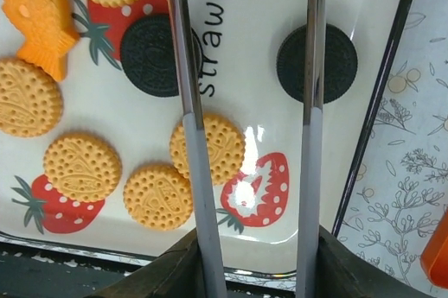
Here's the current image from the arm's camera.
Q1. Hey, if someone wanted to slide the golden round cookie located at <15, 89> so it lines up with the gripper, would they push it right or left in the photo?
A1. right

Q2. How should the golden round cookie located at <15, 89> be displaced, using the camera's left/right, up/down and forward/back directions, so that it sits where the strawberry-print plate located at <246, 9> is? I need it in cm. Roughly is fine.
A2. right 14, up 4 and back 1

